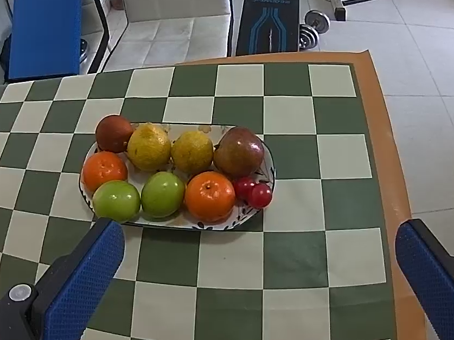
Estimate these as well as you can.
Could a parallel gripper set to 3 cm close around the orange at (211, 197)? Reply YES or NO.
NO.

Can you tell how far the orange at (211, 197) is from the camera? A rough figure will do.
39 cm.

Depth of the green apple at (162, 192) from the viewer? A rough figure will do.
39 cm.

